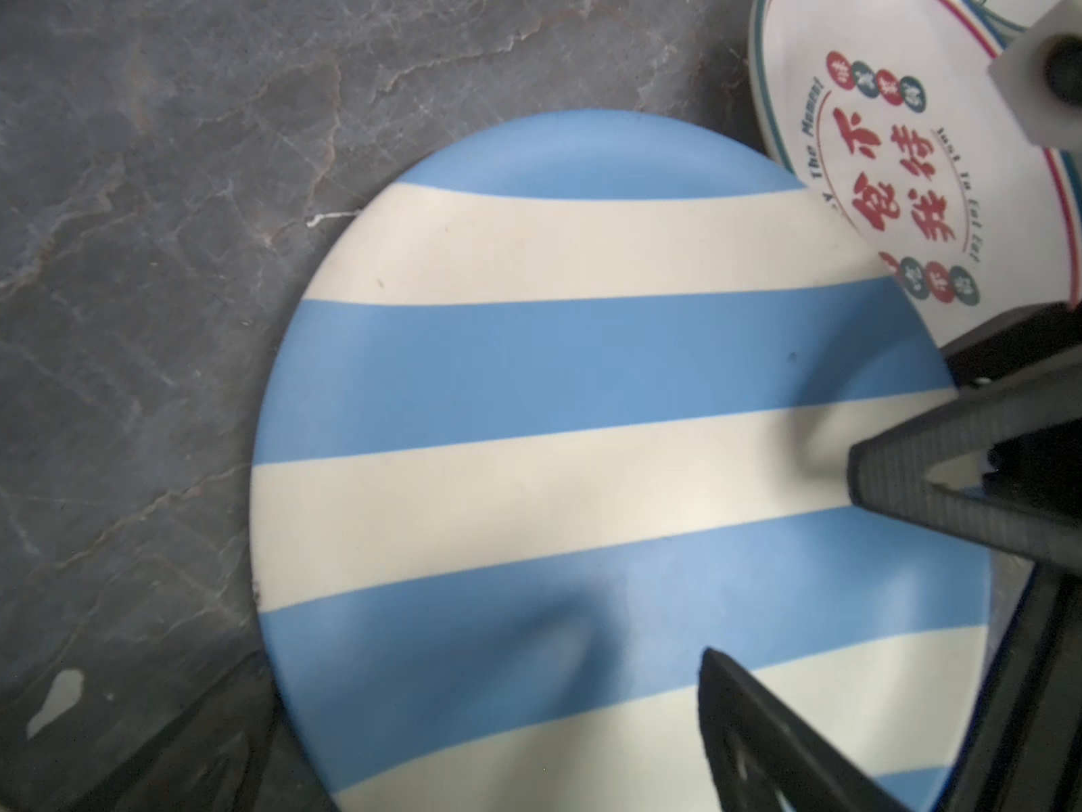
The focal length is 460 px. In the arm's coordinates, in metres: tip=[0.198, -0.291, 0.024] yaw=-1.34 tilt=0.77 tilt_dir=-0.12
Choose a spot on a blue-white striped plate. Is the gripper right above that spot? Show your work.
Blue-white striped plate: pixel (599, 345)
Going straight down, the gripper lands at: (470, 661)
Offset right in the image: about 0.036 m
Offset up in the image: about 0.075 m
Image right, in the arm's axes = (cos(yaw), sin(yaw)) = (cos(-1.34), sin(-1.34)) = (0.229, -0.973)
Image up, in the arm's axes = (-sin(yaw), cos(yaw)) = (0.973, 0.229)
Move = offset right * image right + offset up * image up = 0.036 * (0.229, -0.973) + 0.075 * (0.973, 0.229) = (0.081, -0.018) m
Goal = tip + move = (0.198, -0.291) + (0.081, -0.018) = (0.279, -0.309) m
Length of the move = sqrt(0.081^2 + (-0.018)^2) = 0.083 m
Lined up (within 0.02 m)? 0.083 >= 0.02, so no
